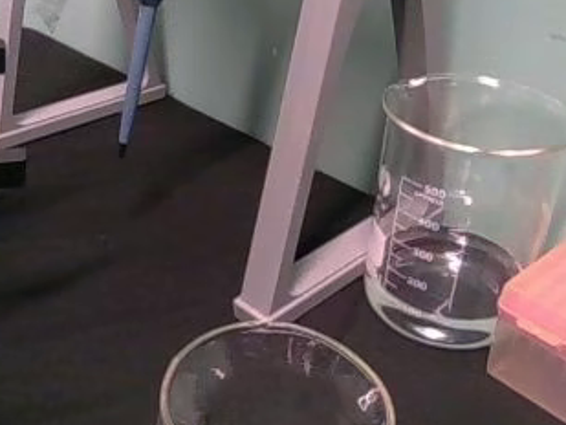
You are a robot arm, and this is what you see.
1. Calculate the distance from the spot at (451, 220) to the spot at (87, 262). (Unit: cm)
21.0 cm
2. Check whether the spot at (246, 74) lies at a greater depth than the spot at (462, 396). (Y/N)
Y
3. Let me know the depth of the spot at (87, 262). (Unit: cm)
41.9 cm
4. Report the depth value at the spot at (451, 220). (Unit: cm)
34.2 cm
